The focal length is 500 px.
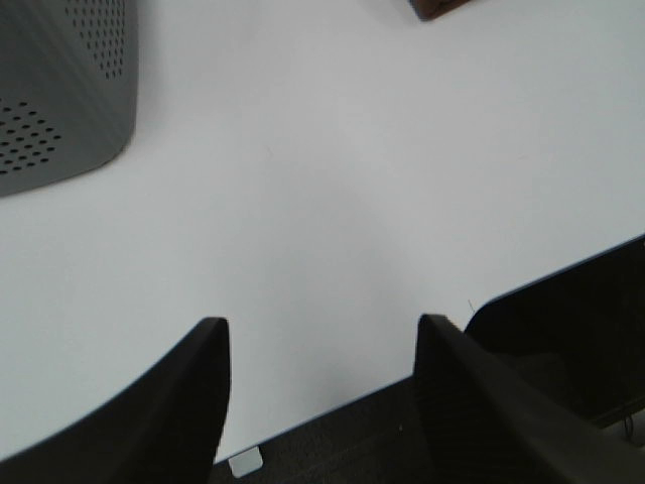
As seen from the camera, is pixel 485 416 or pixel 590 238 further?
pixel 590 238

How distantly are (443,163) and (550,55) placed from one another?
0.465ft

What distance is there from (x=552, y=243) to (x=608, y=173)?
0.076 metres

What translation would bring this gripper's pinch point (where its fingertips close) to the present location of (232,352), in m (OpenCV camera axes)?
(-0.062, 0.061, 0.229)

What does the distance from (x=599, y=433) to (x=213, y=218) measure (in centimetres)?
34.4

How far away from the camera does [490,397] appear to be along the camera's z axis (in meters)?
0.081

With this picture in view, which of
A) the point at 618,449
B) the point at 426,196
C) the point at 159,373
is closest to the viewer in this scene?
the point at 618,449

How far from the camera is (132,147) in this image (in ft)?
1.378

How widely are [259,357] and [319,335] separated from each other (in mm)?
45

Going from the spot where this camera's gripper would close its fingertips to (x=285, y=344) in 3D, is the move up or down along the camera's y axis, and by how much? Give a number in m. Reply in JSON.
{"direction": "down", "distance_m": 0.056}

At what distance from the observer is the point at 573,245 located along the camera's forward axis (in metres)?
0.366

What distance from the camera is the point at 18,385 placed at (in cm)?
35.0

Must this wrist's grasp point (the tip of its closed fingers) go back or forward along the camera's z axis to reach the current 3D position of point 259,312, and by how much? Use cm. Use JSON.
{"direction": "forward", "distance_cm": 23.9}

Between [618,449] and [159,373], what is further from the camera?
[159,373]

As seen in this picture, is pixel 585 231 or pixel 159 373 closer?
pixel 159 373

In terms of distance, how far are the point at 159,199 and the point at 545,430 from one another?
369 mm

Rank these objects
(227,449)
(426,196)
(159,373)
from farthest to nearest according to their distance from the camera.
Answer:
(426,196)
(227,449)
(159,373)

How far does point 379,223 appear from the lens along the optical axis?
381 mm

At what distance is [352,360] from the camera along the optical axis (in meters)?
0.343

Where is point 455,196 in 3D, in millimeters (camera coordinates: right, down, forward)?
(104, -18, 386)

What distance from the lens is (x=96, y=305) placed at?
36.9 centimetres

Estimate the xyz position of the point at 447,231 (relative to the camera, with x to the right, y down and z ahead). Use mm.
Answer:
(96, 9, 375)

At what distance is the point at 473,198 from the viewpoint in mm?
385

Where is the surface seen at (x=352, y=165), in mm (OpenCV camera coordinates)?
(26, -44, 402)

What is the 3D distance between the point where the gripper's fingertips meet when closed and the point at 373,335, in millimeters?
236

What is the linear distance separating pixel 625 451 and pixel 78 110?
36.9 centimetres

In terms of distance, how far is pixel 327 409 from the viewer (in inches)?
13.06
